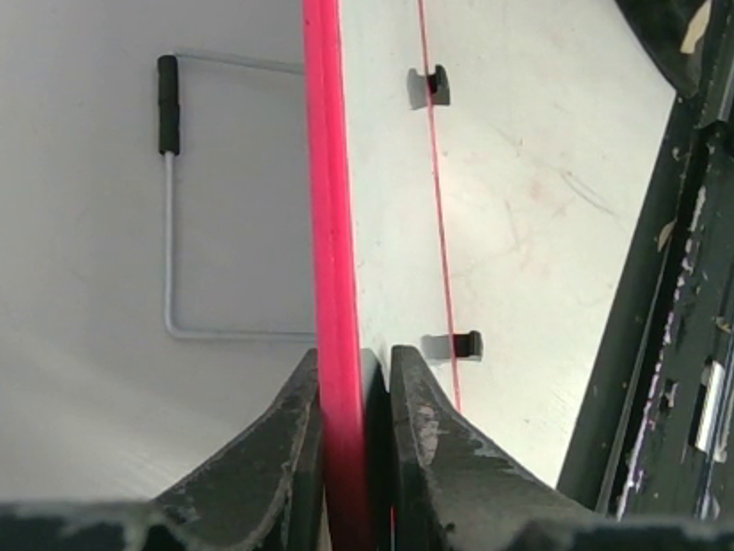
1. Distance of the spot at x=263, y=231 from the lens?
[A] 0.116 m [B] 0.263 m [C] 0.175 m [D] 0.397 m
D
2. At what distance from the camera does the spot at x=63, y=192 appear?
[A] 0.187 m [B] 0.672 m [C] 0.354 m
C
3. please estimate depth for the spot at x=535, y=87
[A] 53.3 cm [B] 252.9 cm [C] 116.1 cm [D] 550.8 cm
A
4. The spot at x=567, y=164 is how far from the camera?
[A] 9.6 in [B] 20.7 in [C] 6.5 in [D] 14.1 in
B
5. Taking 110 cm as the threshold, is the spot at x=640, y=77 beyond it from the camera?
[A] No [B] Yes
A
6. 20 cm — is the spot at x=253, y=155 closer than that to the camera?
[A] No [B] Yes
A
